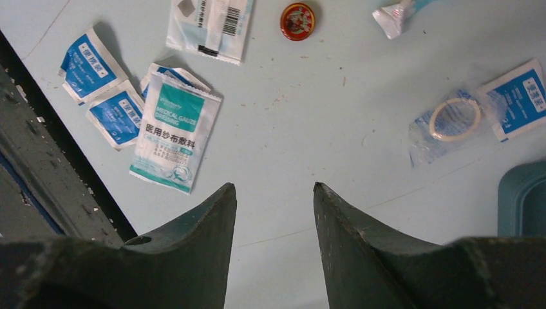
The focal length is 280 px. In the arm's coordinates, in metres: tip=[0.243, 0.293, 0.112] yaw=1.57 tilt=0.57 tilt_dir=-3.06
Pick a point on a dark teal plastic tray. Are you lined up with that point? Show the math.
Dark teal plastic tray: pixel (522, 187)
Where the gripper would land: (280, 139)
Offset right in the image ≈ 0.194 m
Offset up in the image ≈ -0.028 m
Image right, in the arm's axes = (cos(yaw), sin(yaw)) = (cos(1.57), sin(1.57)) = (0.001, 1.000)
Image up, in the arm's axes = (-sin(yaw), cos(yaw)) = (-1.000, 0.001)
Move = offset right × image right + offset up × image up = 0.194 × (0.001, 1.000) + (-0.028) × (-1.000, 0.001) = (0.028, 0.194) m
Target = tip + move = (0.243, 0.293) + (0.028, 0.194) = (0.271, 0.487) m
Distance to move = √(0.028² + 0.194²) = 0.196 m
Lined up (within 0.02 m)? 0.196 ≥ 0.02, so no
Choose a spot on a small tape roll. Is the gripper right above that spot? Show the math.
Small tape roll: pixel (442, 138)
Where the gripper would land: (280, 139)
Offset right in the image ≈ 0.128 m
Offset up in the image ≈ 0.009 m
Image right, in the arm's axes = (cos(yaw), sin(yaw)) = (cos(1.57), sin(1.57)) = (0.001, 1.000)
Image up, in the arm's axes = (-sin(yaw), cos(yaw)) = (-1.000, 0.001)
Move = offset right × image right + offset up × image up = 0.128 × (0.001, 1.000) + 0.009 × (-1.000, 0.001) = (-0.009, 0.128) m
Target = tip + move = (0.243, 0.293) + (-0.009, 0.128) = (0.234, 0.421) m
Distance to move = √((-0.009)² + 0.128²) = 0.128 m
Lined up (within 0.02 m)? 0.128 ≥ 0.02, so no
